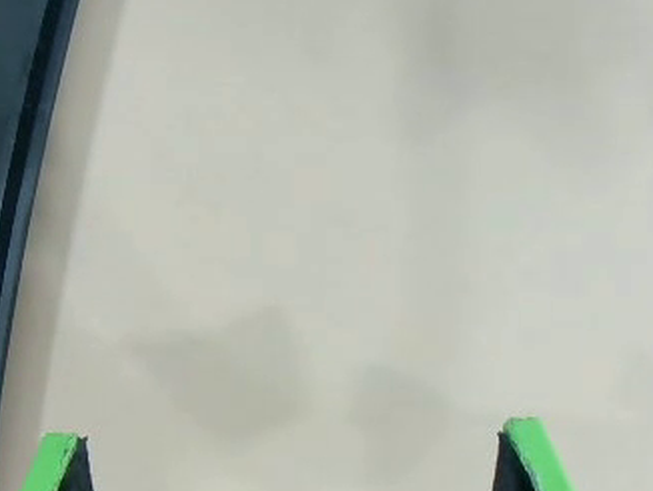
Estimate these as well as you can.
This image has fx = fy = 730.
What's the depth of point (575, 303) in this frame, in meters?
=> 0.259 metres.
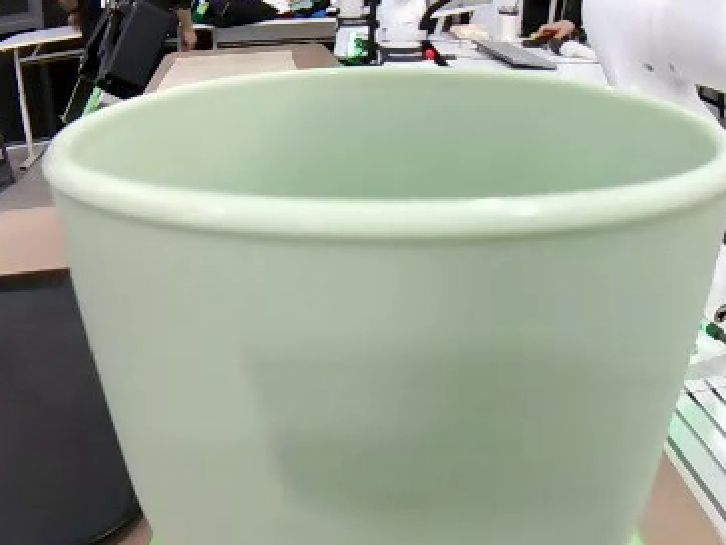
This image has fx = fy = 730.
What's the depth of point (427, 13) in this frame, in meters?
=> 1.873 metres.
